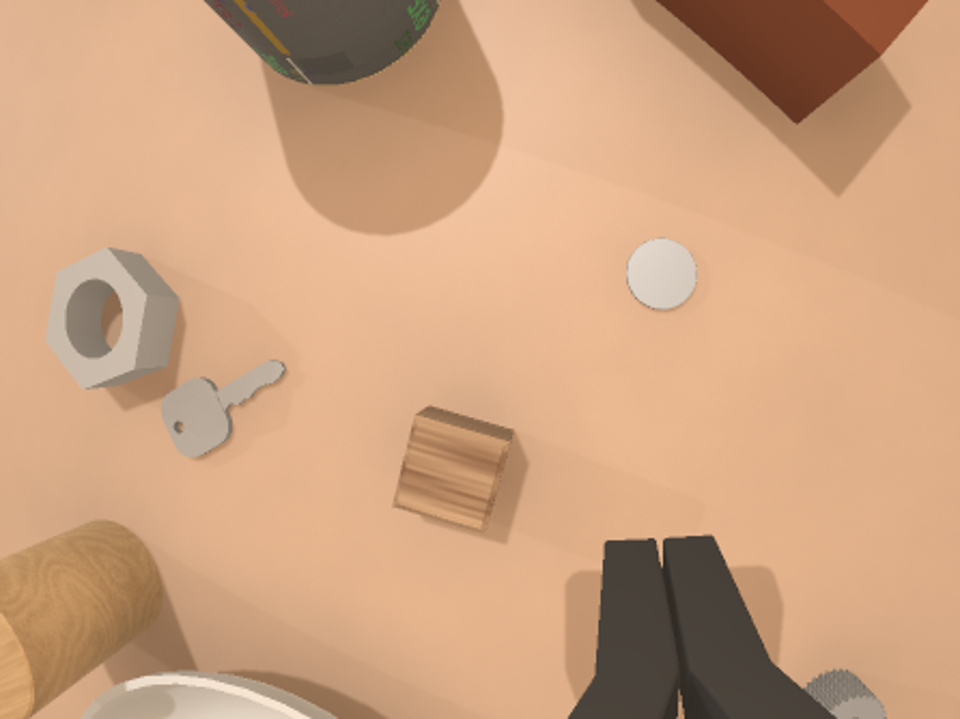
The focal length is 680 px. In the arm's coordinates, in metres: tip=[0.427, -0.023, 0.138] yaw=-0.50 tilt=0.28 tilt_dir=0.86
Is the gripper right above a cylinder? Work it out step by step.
Cylinder: at (44, 618)
Going straight down, the gripper lands at: (602, 452)
Error right in the image ~ -0.151 m
Error up in the image ~ -0.035 m
Image right, in the arm's axes = (cos(yaw), sin(yaw)) = (cos(-0.50), sin(-0.50)) = (0.878, -0.479)
Image up, in the arm's axes = (-sin(yaw), cos(yaw)) = (0.479, 0.878)
Move = error right * image right + error up * image up = -0.151 * (0.878, -0.479) + (-0.035) * (0.479, 0.878) = (-0.149, 0.042) m
Target = tip + move = (0.427, -0.023) + (-0.149, 0.042) = (0.278, 0.019) m
Length of the move = sqrt((-0.149)**2 + 0.042**2) = 0.155 m
Lined up (within 0.02 m)? 0.155 >= 0.02, so no
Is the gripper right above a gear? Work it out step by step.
Gear: at (849, 702)
Going straight down, the gripper lands at: (602, 452)
Error right in the image ~ 0.076 m
Error up in the image ~ -0.084 m
Image right, in the arm's axes = (cos(yaw), sin(yaw)) = (cos(-0.50), sin(-0.50)) = (0.878, -0.479)
Image up, in the arm's axes = (-sin(yaw), cos(yaw)) = (0.479, 0.878)
Move = error right * image right + error up * image up = 0.076 * (0.878, -0.479) + (-0.084) * (0.479, 0.878) = (0.026, -0.110) m
Target = tip + move = (0.427, -0.023) + (0.026, -0.110) = (0.453, -0.133) m
Length of the move = sqrt(0.026**2 + (-0.110)**2) = 0.113 m
Lined up (within 0.02 m)? 0.113 >= 0.02, so no
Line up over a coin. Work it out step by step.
Coin: at (661, 274)
Going straight down, the gripper lands at: (602, 452)
Error right in the image ~ 0.020 m
Error up in the image ~ 0.052 m
Image right, in the arm's axes = (cos(yaw), sin(yaw)) = (cos(-0.50), sin(-0.50)) = (0.878, -0.479)
Image up, in the arm's axes = (-sin(yaw), cos(yaw)) = (0.479, 0.878)
Move = error right * image right + error up * image up = 0.020 * (0.878, -0.479) + 0.052 * (0.479, 0.878) = (0.042, 0.036) m
Target = tip + move = (0.427, -0.023) + (0.042, 0.036) = (0.469, 0.013) m
Length of the move = sqrt(0.042**2 + 0.036**2) = 0.055 m
Lined up before the move (within 0.02 m)? 0.055 >= 0.02, so no
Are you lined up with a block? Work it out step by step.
Block: at (453, 468)
Going straight down, the gripper lands at: (602, 452)
Error right in the image ~ -0.040 m
Error up in the image ~ 0.002 m
Image right, in the arm's axes = (cos(yaw), sin(yaw)) = (cos(-0.50), sin(-0.50)) = (0.878, -0.479)
Image up, in the arm's axes = (-sin(yaw), cos(yaw)) = (0.479, 0.878)
Move = error right * image right + error up * image up = -0.040 * (0.878, -0.479) + 0.002 * (0.479, 0.878) = (-0.034, 0.021) m
Target = tip + move = (0.427, -0.023) + (-0.034, 0.021) = (0.393, -0.002) m
Length of the move = sqrt((-0.034)**2 + 0.021**2) = 0.040 m
Lined up (within 0.02 m)? 0.040 >= 0.02, so no
